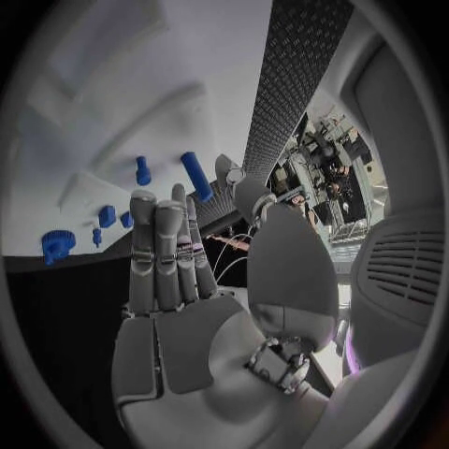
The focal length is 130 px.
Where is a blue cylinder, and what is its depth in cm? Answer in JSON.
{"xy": [195, 176], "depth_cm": 12.2}
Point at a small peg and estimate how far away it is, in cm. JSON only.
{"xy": [142, 170], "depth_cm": 9.0}
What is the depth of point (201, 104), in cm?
8.3
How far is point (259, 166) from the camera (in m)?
0.275
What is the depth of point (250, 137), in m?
0.161
